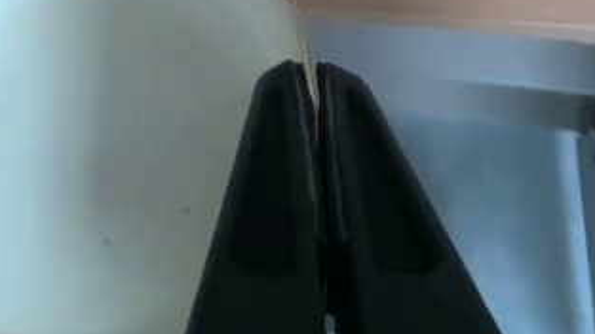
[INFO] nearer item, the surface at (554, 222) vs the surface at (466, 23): surface at (466, 23)
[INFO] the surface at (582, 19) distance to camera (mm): 206
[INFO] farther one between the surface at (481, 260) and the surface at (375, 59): surface at (481, 260)
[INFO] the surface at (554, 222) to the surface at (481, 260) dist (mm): 118
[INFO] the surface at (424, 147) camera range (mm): 979
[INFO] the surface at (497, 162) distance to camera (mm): 958
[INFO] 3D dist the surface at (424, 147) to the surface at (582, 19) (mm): 780
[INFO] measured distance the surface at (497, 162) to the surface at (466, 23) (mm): 784
